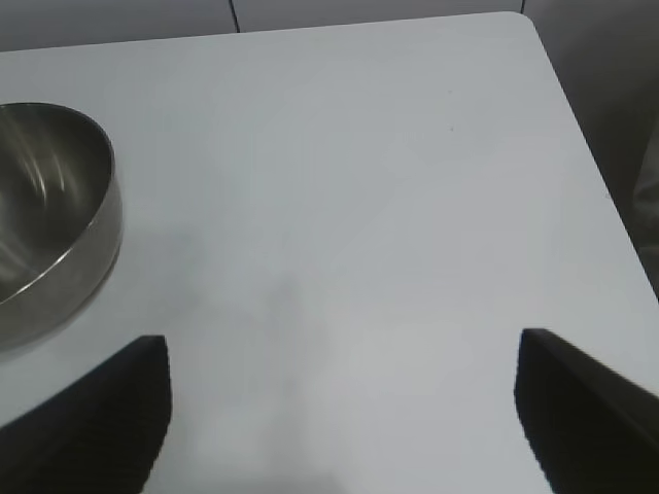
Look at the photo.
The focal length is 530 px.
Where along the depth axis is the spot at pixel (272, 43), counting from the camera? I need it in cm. about 59.6 centimetres
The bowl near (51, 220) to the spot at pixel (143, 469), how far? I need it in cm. about 37.6 centimetres
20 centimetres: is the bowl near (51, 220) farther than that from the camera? yes
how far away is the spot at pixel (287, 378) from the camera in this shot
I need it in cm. about 33.5 centimetres
